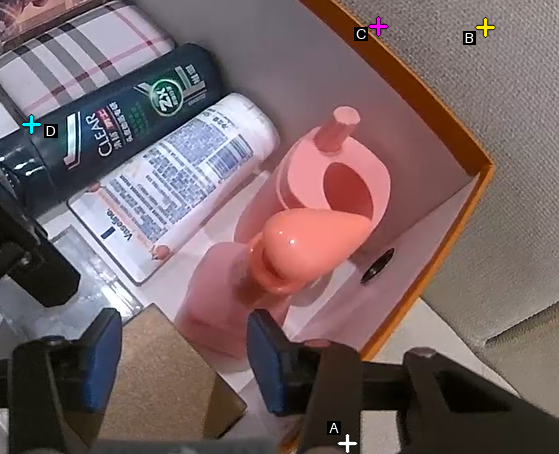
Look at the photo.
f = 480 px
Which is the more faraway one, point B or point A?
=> point B
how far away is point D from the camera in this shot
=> approximately 0.212 meters
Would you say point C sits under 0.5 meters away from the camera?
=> yes
